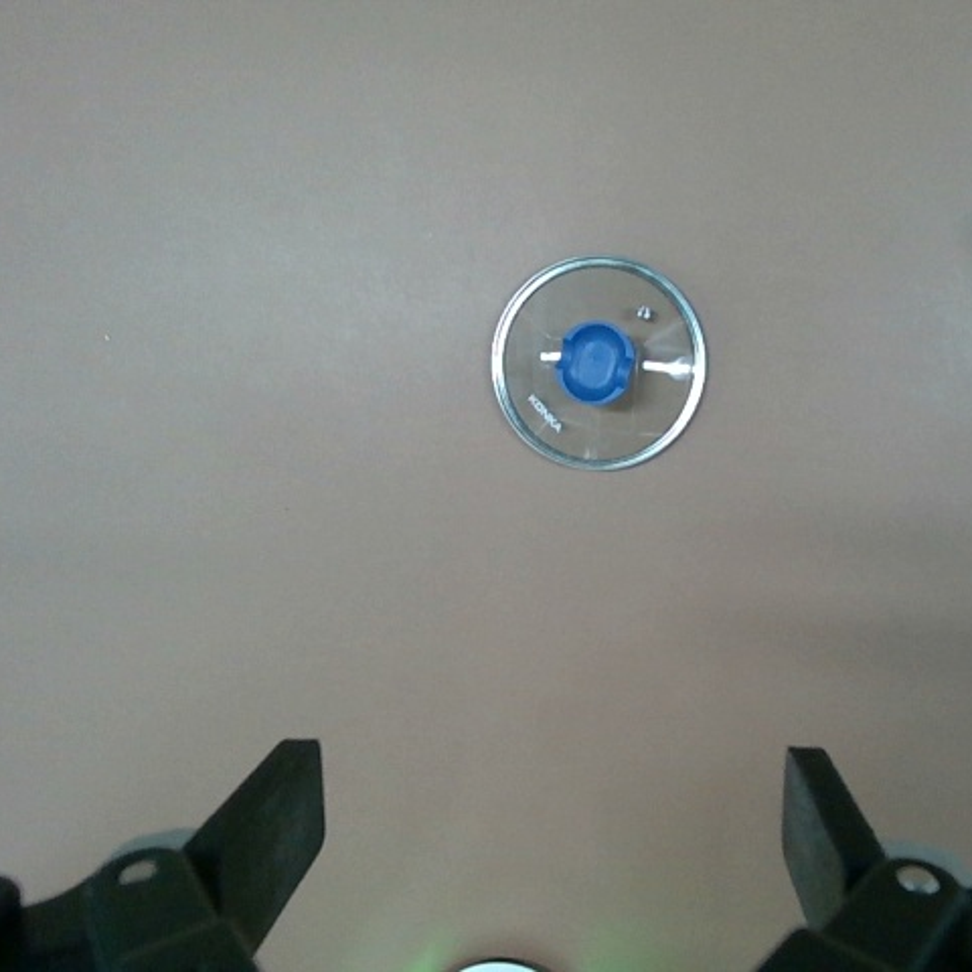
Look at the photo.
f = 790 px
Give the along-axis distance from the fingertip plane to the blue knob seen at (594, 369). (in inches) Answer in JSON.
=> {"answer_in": 16.9}
